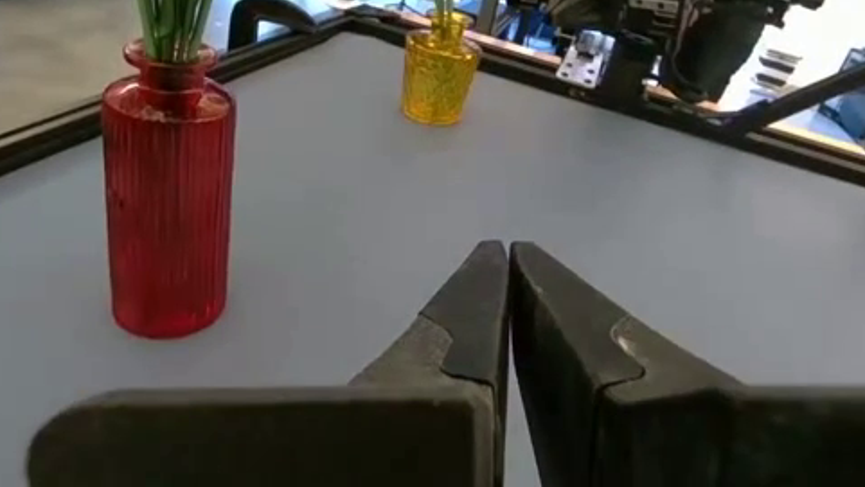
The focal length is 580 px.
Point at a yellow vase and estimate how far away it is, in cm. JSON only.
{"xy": [441, 56], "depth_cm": 53.4}
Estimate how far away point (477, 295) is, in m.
0.080
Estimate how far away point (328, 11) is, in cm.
75.8
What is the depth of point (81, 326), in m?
0.271
